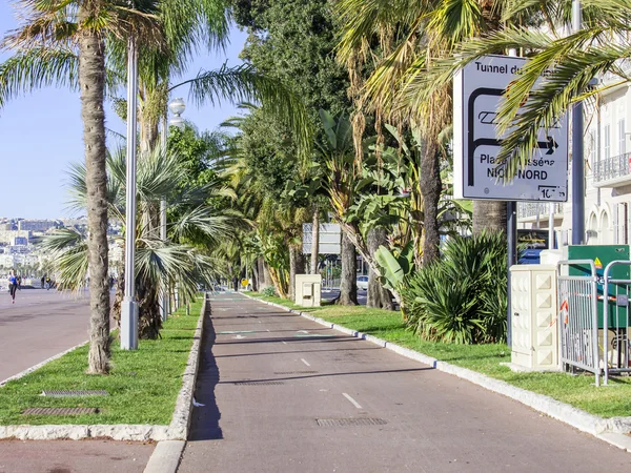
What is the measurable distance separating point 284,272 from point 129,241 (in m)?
45.6

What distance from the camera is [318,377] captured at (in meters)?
14.9

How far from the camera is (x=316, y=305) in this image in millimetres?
42844

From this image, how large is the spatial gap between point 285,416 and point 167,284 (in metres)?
8.53

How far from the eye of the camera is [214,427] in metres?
10.0

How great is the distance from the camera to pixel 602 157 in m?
40.7

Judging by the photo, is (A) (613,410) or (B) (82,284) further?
(B) (82,284)

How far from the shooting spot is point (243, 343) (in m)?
22.6

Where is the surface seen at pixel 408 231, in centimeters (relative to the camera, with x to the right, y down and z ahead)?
(310, -16, 2973)

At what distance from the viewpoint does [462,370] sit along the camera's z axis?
48.8 ft

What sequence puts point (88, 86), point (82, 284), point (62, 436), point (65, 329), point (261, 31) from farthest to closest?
point (261, 31), point (65, 329), point (82, 284), point (88, 86), point (62, 436)

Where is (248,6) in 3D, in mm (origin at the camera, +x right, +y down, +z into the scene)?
(-3030, -10426, 40469)

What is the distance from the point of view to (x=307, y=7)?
30.6 m

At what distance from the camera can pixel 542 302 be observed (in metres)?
14.0

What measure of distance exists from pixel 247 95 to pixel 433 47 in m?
4.39

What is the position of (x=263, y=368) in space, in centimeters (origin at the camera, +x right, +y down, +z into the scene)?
(-96, 244, 1652)

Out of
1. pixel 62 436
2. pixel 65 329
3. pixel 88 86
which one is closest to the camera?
pixel 62 436

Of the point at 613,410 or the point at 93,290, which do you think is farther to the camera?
the point at 93,290

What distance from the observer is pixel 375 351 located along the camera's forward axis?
20.1m

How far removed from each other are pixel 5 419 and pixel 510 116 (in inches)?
260

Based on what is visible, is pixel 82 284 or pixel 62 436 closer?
pixel 62 436

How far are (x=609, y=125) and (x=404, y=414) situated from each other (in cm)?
3204

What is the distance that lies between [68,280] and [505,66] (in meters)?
9.29
